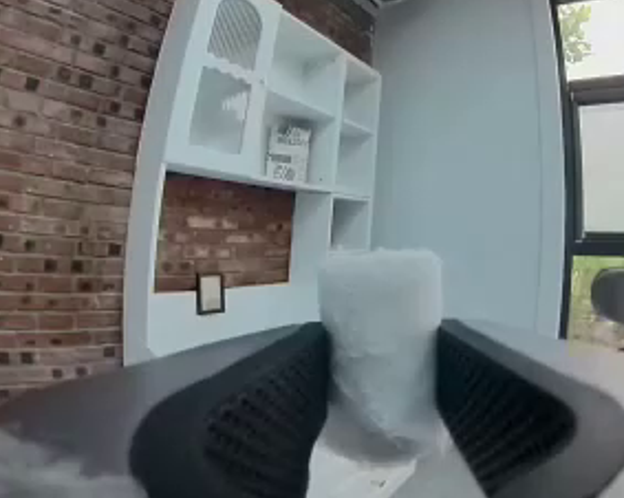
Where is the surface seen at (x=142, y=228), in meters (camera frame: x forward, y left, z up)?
(0.948, 0.492, 0.042)

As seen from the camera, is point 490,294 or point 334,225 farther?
point 334,225

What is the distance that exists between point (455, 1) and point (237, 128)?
4.948 ft

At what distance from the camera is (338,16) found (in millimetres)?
1594

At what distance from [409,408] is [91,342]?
1.25 meters

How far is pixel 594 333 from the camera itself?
4.922 feet

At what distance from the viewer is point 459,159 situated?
4.855 feet

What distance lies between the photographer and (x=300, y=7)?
140.5cm

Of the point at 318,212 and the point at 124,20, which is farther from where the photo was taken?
the point at 318,212

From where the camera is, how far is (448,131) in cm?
150.4

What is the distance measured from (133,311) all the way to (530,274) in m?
1.51

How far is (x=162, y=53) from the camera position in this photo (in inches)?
37.94

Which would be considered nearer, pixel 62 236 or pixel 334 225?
pixel 62 236

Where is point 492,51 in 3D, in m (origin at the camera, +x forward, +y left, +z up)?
(1.301, -0.908, 0.961)

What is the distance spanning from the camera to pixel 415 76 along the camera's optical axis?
1.61 meters

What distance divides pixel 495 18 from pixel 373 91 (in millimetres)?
787

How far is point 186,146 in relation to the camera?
87.6 cm

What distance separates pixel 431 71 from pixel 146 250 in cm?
159.0

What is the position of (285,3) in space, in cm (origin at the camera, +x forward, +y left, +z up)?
(133.6, 17.2, 118.0)

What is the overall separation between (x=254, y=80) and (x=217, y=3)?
0.899 feet

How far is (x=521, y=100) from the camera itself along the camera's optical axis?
1242mm
